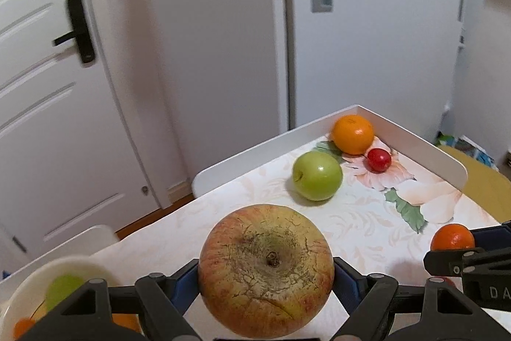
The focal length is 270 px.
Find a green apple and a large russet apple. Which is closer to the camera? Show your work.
Green apple: pixel (316, 171), depth ≈ 27.2 cm
Large russet apple: pixel (265, 268), depth ≈ 11.4 cm
Compare the depths: 11.4 < 27.2
Closer to the camera: large russet apple
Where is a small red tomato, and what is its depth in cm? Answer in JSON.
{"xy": [377, 157], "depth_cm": 31.9}
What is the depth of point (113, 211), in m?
1.168
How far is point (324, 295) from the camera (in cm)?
11.8
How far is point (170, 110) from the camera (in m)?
1.032
